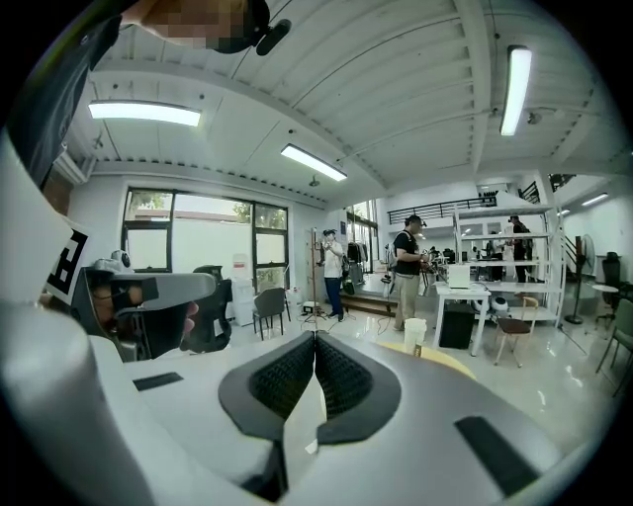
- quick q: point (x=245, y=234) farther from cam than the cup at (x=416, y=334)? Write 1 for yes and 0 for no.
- 1
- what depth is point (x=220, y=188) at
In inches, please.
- about 96.5 inches
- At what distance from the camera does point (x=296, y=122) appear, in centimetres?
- about 134.2 centimetres
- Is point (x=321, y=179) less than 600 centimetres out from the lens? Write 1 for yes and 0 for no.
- 1
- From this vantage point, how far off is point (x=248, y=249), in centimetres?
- about 317.4 centimetres
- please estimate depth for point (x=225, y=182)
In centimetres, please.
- about 242.8 centimetres
